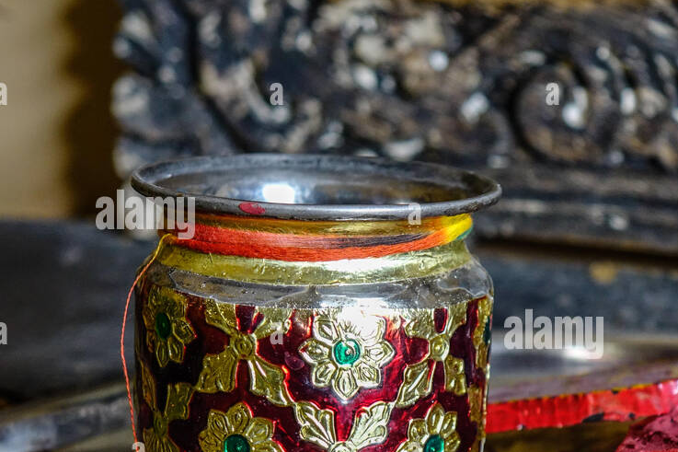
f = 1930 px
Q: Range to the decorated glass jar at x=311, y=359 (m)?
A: ~0.424 meters
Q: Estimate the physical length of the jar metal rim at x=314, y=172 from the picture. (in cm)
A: ~8.9 centimeters
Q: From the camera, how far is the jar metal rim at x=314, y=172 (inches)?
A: ~18.9 inches
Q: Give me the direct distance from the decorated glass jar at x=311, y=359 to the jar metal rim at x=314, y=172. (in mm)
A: ~74 millimeters
